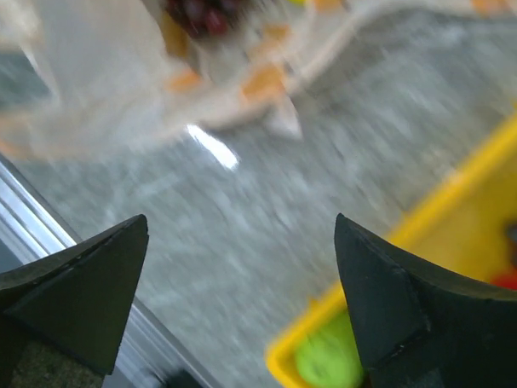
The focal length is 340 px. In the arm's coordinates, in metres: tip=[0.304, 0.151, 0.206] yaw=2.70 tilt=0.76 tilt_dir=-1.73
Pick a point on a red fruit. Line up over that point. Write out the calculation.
Red fruit: at (215, 19)
Going straight down, the gripper lands at: (299, 171)
Gap right in the image ≈ -0.073 m
Gap up in the image ≈ 0.139 m
Image right, in the arm's axes = (cos(yaw), sin(yaw)) = (cos(2.70), sin(2.70)) = (-0.904, 0.427)
Image up, in the arm's axes = (-sin(yaw), cos(yaw)) = (-0.427, -0.904)
Move = gap right × image right + gap up × image up = -0.073 × (-0.904, 0.427) + 0.139 × (-0.427, -0.904) = (0.007, -0.157) m
New position = tip + move = (0.304, 0.151) + (0.007, -0.157) = (0.311, -0.006) m
Distance to move = √(0.007² + (-0.157)²) = 0.157 m
Lined up already (within 0.02 m)? 0.157 ≥ 0.02, so no
